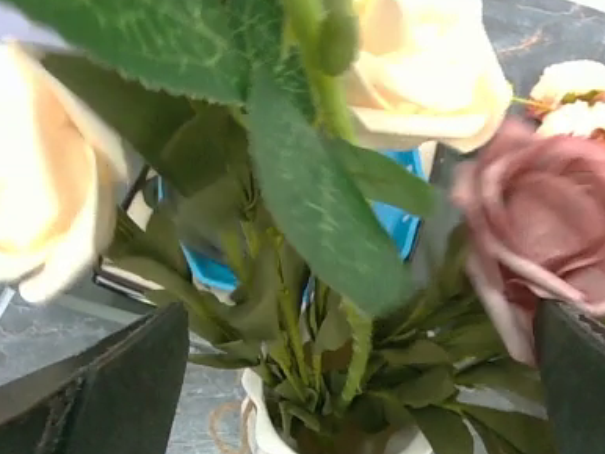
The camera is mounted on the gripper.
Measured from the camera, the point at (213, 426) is 431 mm away.
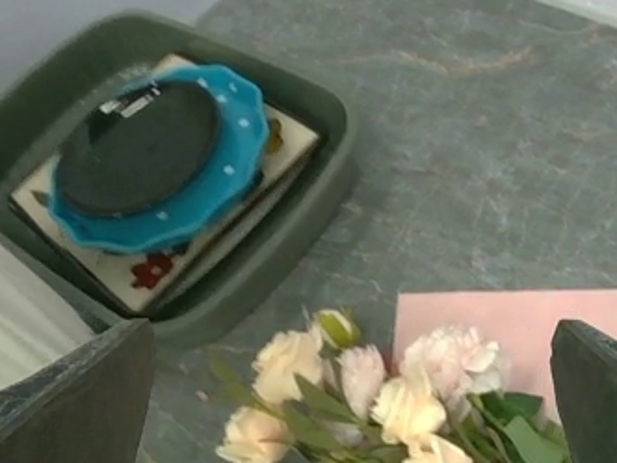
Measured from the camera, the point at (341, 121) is 580 mm away.
